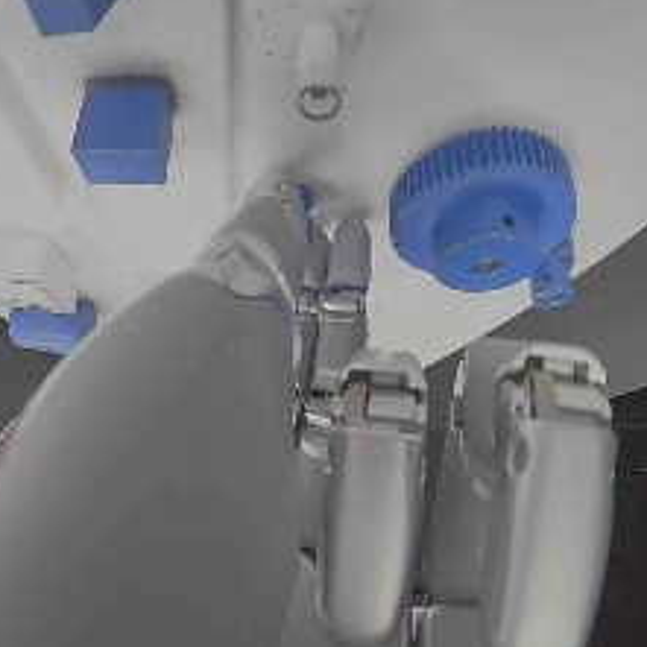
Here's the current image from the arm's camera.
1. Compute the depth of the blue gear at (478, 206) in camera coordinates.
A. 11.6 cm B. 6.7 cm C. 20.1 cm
A
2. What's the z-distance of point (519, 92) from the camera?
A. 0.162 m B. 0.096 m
B
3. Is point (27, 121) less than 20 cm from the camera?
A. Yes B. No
A
